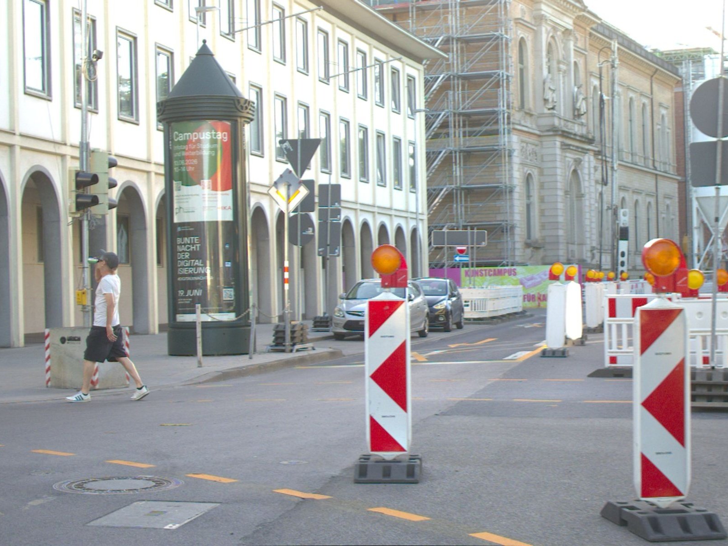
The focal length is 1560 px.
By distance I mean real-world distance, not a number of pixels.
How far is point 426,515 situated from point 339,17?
4801 cm

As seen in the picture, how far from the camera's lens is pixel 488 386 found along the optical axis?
18460 mm

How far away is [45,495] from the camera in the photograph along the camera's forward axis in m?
9.94

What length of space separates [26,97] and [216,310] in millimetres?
7762

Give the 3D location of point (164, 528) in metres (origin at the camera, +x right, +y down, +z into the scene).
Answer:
(-1.11, 1.41, 8.69)

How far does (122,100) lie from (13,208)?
6079mm

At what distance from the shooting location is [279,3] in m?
49.3

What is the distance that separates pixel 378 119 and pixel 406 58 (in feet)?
17.6

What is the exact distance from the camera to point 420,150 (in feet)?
220

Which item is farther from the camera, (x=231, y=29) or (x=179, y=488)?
(x=231, y=29)

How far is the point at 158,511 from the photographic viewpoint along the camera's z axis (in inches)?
366

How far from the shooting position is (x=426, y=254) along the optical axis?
228 feet

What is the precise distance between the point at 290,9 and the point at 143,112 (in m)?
13.3

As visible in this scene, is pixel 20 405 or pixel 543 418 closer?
pixel 543 418

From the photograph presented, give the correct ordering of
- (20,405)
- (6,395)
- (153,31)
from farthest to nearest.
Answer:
(153,31) > (6,395) > (20,405)

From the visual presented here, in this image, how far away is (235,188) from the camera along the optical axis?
26.7 metres

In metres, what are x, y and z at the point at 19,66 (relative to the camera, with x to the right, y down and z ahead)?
(-6.92, -4.13, 31.38)

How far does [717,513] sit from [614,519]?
0.56 meters

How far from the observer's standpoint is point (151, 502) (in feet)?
31.4

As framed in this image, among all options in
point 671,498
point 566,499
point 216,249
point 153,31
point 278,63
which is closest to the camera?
point 671,498

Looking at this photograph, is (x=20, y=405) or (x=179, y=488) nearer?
(x=179, y=488)

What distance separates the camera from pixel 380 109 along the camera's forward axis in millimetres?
61221

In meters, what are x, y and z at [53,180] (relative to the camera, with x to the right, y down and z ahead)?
(-7.64, -2.25, 38.32)
